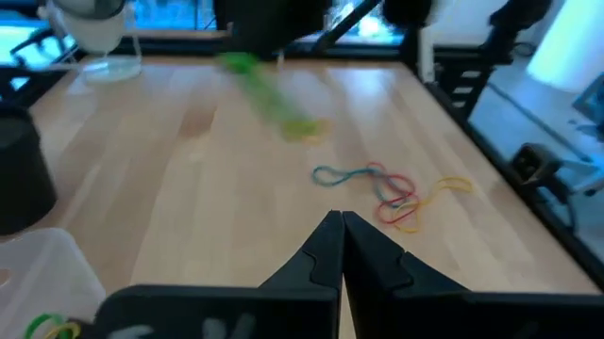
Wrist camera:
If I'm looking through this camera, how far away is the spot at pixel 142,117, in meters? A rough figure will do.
0.48 m.
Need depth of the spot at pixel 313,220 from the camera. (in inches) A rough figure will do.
14 in.
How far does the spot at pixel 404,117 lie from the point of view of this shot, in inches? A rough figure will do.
22 in.
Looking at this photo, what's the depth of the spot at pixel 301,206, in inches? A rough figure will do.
15 in.
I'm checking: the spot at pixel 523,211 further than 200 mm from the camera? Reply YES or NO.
YES.
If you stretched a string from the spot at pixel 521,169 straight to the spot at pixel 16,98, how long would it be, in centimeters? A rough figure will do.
76 cm.
